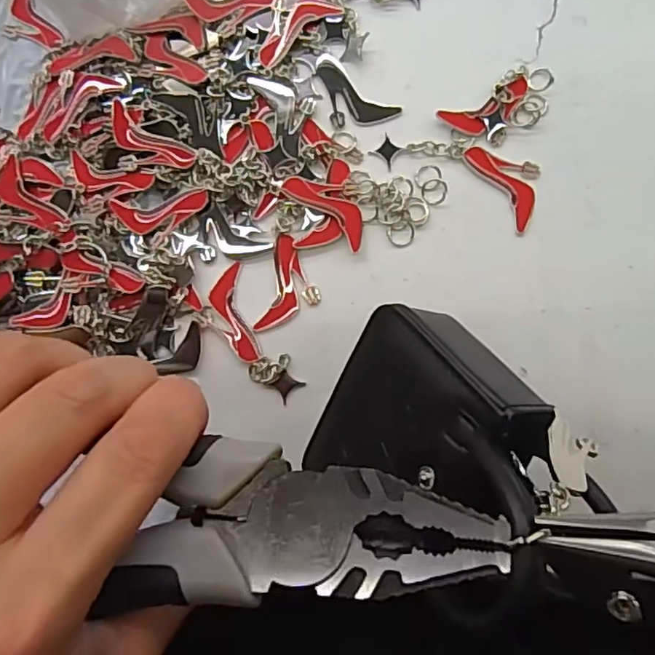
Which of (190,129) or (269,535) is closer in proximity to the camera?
(269,535)

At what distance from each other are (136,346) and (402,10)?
0.208 m

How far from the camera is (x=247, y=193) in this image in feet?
0.887

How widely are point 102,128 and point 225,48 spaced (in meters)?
0.072

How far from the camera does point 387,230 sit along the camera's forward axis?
266 millimetres

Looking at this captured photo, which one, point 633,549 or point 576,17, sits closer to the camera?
point 633,549

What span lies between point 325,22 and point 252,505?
225 millimetres

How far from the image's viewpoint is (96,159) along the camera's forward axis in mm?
277

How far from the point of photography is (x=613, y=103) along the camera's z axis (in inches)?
10.17

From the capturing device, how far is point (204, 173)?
26.8 centimetres

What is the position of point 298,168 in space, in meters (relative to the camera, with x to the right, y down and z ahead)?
(-0.014, -0.077, 0.267)

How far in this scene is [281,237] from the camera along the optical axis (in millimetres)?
269

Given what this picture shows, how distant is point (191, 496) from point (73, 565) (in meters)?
0.033

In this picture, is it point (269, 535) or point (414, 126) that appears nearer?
point (269, 535)

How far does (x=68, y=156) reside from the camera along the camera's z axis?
28.0 cm

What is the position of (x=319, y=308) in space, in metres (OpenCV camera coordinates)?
(-0.004, -0.010, 0.271)

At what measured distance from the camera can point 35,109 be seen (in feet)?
0.919

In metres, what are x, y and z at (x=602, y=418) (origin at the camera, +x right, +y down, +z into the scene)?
(0.126, 0.040, 0.261)

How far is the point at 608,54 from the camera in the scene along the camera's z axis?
258 mm

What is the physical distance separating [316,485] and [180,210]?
6.65 inches

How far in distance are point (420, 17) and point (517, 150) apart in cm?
8.3
